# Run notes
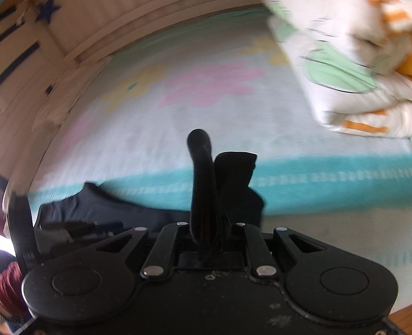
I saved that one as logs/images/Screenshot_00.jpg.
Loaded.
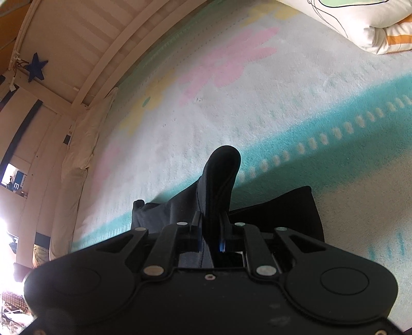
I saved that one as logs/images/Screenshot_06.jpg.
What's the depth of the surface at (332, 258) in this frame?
5.7 cm
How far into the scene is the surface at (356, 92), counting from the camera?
19.9 cm
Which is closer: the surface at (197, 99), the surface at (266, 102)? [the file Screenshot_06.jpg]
the surface at (266, 102)
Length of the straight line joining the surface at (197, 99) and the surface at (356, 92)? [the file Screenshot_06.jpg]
35.3 cm
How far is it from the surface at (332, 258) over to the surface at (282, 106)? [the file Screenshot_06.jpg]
26.9 cm
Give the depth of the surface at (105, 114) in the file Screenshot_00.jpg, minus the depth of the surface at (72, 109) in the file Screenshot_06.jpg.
-57.2 cm
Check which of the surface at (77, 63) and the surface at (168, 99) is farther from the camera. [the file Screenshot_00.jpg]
the surface at (77, 63)
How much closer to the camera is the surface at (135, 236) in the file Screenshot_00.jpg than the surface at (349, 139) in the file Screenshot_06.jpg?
11.3 cm
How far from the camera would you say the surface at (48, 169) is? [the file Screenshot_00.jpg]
62.0 cm
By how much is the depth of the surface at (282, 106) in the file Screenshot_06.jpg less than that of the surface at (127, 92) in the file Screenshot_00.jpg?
40.0 cm
